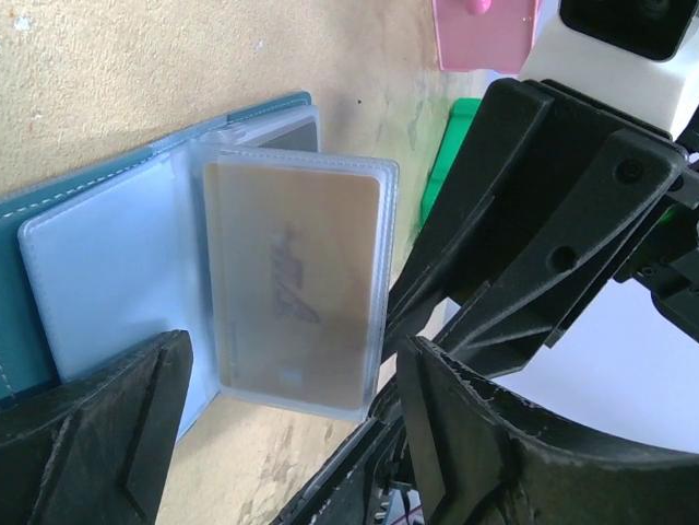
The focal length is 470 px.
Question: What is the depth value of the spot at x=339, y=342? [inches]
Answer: 6.2 inches

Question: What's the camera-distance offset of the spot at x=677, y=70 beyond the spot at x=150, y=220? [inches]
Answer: 1.4 inches

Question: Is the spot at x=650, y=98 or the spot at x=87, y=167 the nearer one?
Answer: the spot at x=87, y=167

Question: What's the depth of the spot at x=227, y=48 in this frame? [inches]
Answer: 6.2 inches

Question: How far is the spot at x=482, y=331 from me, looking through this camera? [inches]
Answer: 6.6 inches

